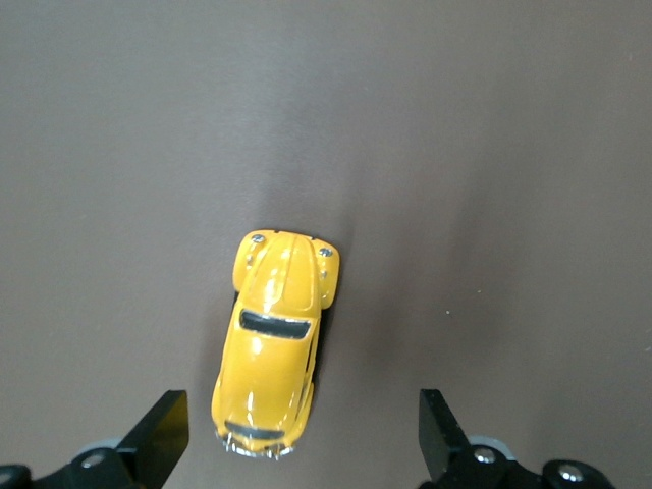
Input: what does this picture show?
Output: a yellow toy car sits on a plain grey surface, with two black gripper fingers at the bottom of the view.
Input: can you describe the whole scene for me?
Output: a shiny yellow toy car with rounded fenders is resting on a smooth grey surface, seen from above. two black gripper fingers with silver screws poke in from the bottom corners. the rest of the surface is mostly bare, with some soft shadows and a few tiny specks.
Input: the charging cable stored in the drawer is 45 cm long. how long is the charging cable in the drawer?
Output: 45 cm
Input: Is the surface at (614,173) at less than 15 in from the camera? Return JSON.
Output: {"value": true}
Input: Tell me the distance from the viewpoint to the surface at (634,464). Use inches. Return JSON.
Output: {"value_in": 8.3}
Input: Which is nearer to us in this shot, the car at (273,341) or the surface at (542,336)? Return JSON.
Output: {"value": "car at (273,341)"}
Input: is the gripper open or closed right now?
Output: it's open.
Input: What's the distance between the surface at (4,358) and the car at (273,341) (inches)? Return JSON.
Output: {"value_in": 5.8}
